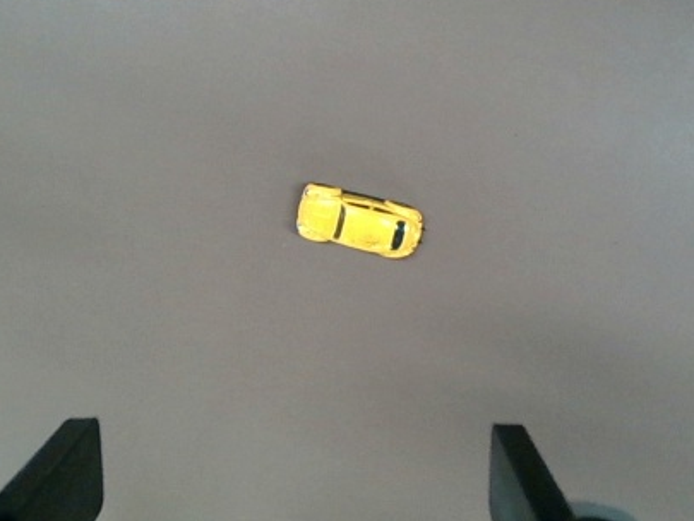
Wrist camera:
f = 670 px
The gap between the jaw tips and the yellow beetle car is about 38.9 cm.
